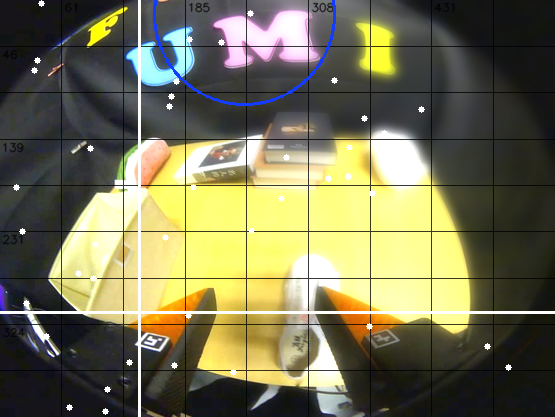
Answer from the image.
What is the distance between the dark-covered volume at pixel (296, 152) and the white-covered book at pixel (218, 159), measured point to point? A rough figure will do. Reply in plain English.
The 3D distance between the dark-covered volume at pixel (296, 152) and the white-covered book at pixel (218, 159) comes to 24 cm.

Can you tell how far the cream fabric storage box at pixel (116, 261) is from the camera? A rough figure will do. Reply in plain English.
By my estimate, the cream fabric storage box at pixel (116, 261) is 22 cm from the camera.

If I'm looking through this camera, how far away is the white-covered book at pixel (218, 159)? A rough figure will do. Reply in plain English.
The white-covered book at pixel (218, 159) lies at roughly 54 cm from the camera.

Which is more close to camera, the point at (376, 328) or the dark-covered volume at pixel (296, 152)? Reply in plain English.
Depth-wise, of the point at (376, 328) and the dark-covered volume at pixel (296, 152), the nearer is the point at (376, 328).

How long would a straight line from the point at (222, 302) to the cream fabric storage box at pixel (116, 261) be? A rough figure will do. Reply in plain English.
The cream fabric storage box at pixel (116, 261) lies at a distance from the point at (222, 302) of about 20 cm.

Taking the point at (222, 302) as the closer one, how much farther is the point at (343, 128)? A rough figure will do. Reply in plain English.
Relative to the camera, the point at (343, 128) is deeper than the point at (222, 302) by 42 cm.

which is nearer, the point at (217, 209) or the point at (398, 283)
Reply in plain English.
Looking at the point at (217, 209) and the point at (398, 283), what sits nearer the lens is the point at (398, 283).

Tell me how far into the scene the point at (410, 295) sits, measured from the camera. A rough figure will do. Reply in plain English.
The point at (410, 295) has a depth from the camera of 27 cm.

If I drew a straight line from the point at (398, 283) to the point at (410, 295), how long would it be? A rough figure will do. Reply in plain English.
As the crow flies, the point at (398, 283) to the point at (410, 295) is 4 cm.

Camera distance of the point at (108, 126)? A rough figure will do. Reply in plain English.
By my estimate, the point at (108, 126) is 67 cm from the camera.

